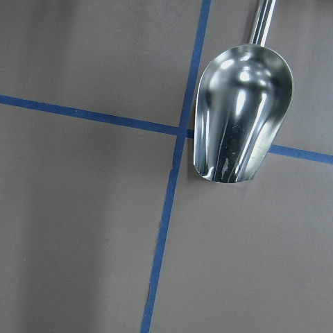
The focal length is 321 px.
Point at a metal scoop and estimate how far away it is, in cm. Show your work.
Position in the image: (242, 114)
Opposite edges: (198, 87), (291, 94)
Size in pixels = √((291 − 198)² + (94 − 87)²) = 93 px
Physical size ≈ 9.5 cm
Depth = focal length × physical size ÷ size in pixels = 321 × 9.5 ÷ 93 = 32.8 cm
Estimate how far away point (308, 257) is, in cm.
36.6
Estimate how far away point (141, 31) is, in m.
0.378
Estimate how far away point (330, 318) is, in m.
0.363
